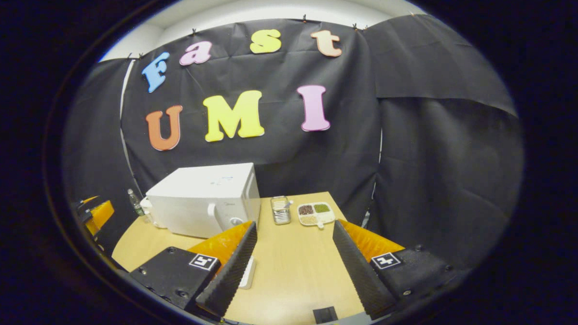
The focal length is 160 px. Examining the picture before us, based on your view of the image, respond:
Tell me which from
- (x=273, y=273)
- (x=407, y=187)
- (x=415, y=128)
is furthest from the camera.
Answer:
(x=407, y=187)

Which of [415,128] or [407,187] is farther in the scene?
[407,187]

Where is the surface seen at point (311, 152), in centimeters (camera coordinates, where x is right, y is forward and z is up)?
(13.4, 90.7, 6.7)

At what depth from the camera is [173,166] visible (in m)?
0.824

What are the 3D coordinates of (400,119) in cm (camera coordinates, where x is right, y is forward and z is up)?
(64.2, 68.1, 28.3)

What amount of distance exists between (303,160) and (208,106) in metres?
0.707

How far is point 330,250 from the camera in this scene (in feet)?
1.470

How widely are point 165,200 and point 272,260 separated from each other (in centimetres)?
46.6

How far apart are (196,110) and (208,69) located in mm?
317

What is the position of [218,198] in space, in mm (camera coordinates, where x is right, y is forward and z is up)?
(-218, 425, -127)

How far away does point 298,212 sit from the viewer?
0.684m

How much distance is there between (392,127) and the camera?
29.90 inches

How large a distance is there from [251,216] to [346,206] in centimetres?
79.4

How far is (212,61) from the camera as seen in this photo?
0.673 meters

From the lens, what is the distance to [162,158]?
0.790 m

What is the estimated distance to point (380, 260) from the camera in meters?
0.060

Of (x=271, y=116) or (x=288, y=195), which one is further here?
(x=288, y=195)

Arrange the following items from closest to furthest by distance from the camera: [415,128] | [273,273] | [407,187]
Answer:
[273,273], [415,128], [407,187]

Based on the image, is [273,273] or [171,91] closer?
[273,273]

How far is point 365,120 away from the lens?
85.2cm

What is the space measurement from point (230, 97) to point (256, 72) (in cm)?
23.0

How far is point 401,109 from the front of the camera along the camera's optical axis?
2.127ft

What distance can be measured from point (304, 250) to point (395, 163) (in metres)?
0.780
